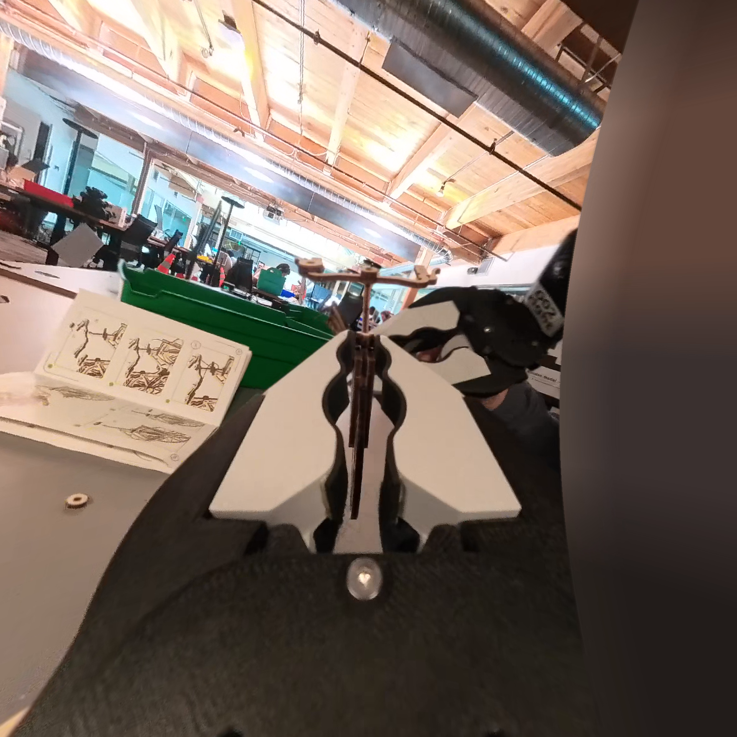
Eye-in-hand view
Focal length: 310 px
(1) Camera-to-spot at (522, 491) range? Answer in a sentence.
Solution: Its depth is about 0.068m.
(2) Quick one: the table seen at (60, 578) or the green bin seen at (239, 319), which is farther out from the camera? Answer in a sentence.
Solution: It would be the green bin.
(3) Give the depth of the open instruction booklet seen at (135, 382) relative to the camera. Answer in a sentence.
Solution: I'd say 0.297m.
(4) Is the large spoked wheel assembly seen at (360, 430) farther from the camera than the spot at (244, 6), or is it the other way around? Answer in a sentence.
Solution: The farther one is the spot at (244, 6).
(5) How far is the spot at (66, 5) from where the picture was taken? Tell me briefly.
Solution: Approximately 3.924m.
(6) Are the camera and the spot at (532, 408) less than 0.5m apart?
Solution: Yes.
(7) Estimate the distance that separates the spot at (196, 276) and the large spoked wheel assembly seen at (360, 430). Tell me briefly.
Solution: Around 5.568m.
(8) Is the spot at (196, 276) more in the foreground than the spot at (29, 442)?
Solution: No.
